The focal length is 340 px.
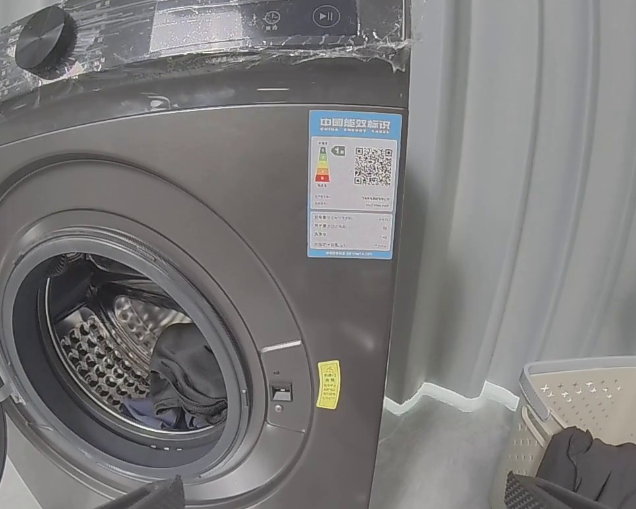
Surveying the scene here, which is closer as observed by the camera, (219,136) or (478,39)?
(219,136)

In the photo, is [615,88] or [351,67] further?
[615,88]

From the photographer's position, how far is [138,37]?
230mm

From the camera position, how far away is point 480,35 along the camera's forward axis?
0.749 meters

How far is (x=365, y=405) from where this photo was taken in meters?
0.305

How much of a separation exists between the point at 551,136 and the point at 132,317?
1083 mm

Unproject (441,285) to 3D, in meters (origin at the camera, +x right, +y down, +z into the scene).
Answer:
(0.344, 0.081, 0.920)

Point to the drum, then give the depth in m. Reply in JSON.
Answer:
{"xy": [102, 333], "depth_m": 0.624}

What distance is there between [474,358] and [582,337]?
0.383 meters

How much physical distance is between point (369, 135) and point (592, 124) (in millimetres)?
860

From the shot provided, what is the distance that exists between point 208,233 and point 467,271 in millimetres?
795

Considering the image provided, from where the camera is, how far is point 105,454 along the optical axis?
36.5cm

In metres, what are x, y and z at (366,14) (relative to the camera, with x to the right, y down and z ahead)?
(0.031, -0.169, 0.218)

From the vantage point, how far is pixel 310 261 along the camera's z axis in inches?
10.72

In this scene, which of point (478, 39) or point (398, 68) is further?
point (478, 39)

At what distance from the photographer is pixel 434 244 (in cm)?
84.5

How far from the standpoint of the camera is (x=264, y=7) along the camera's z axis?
22.3 centimetres

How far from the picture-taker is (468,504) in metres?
0.592
